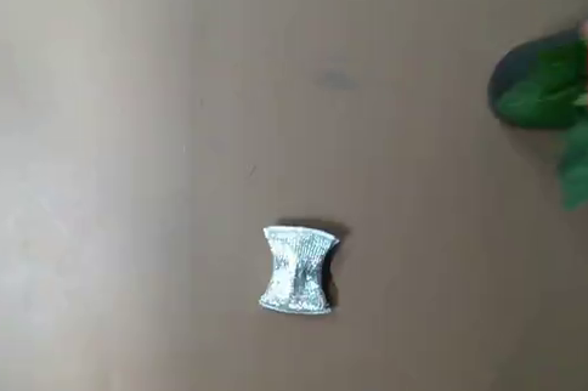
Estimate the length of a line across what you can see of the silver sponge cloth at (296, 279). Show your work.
Physical span ≈ 11.4 cm
Endpoints: (294, 312), (301, 227)
Apparent span = sqrt((301 - 294)^2 + (312 - 227)^2) = 85 px
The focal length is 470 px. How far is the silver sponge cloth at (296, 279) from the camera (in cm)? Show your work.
Depth = focal length * physical span / apparent span = 470 * 11.4 / 85 = 63.0 cm
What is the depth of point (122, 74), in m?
0.591
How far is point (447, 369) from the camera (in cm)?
63.5
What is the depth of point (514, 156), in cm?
56.5
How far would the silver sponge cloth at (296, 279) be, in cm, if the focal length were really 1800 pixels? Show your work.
Depth = focal length * physical span / apparent span = 1800 * 11.4 / 85 = 241.4 cm
